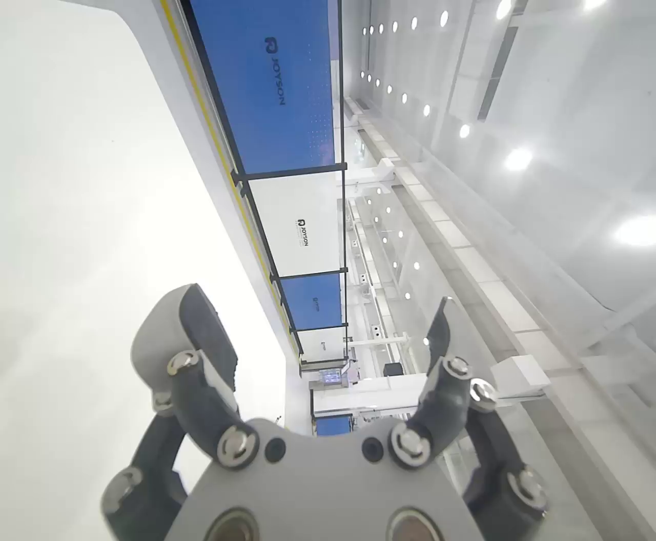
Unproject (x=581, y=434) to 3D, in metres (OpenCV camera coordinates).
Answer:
(2.692, 1.625, 2.354)

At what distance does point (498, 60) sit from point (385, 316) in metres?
4.537

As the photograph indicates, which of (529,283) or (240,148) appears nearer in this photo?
(240,148)

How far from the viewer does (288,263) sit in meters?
2.298

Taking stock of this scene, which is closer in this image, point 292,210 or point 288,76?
point 288,76

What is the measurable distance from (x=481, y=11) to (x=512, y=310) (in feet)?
13.886

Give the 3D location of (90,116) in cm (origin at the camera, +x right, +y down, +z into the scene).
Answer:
(-19.9, -13.9, 19.7)

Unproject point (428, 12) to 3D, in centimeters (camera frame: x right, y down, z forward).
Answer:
(185.9, -465.5, 400.9)

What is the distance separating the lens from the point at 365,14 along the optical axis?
552.0 cm

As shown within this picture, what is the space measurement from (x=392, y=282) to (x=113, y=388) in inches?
232.47

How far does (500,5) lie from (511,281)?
3675 mm

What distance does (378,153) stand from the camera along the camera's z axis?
554.9 centimetres

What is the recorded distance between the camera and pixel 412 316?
518.5cm

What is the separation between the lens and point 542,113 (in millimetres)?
2708

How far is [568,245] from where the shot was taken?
277.0 cm

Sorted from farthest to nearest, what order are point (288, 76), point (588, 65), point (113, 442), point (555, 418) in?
point (555, 418) > point (588, 65) > point (288, 76) > point (113, 442)

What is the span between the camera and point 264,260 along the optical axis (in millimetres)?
2223

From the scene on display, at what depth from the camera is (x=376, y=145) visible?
5.602 meters

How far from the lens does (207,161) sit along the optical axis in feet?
5.449

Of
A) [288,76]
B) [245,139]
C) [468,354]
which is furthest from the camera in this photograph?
[245,139]

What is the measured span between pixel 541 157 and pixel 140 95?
4089 mm

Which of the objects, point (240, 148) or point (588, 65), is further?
point (588, 65)

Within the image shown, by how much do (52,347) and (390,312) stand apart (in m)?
5.637
